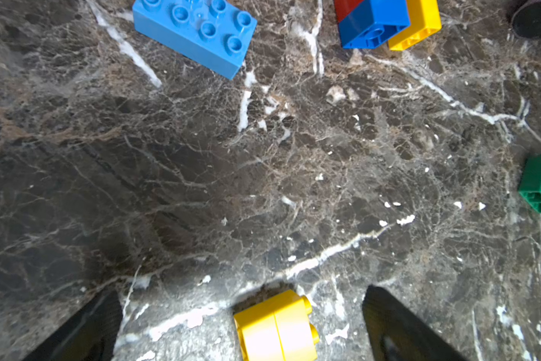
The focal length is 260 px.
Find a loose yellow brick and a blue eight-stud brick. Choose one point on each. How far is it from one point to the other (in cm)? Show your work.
Loose yellow brick: pixel (276, 338), depth ~ 13.8 cm
Blue eight-stud brick: pixel (193, 18), depth ~ 14.2 cm
Difference in the image plane ~ 16.9 cm
Depth difference = 14.2 - 13.8 = 0.4 cm
Straight-line distance = sqrt(difference in the image plane**2 + depth difference**2) = sqrt(16.9**2 + 0.4**2) = 16.9 cm
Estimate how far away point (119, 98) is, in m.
0.14
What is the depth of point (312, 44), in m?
0.19
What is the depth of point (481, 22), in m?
0.25
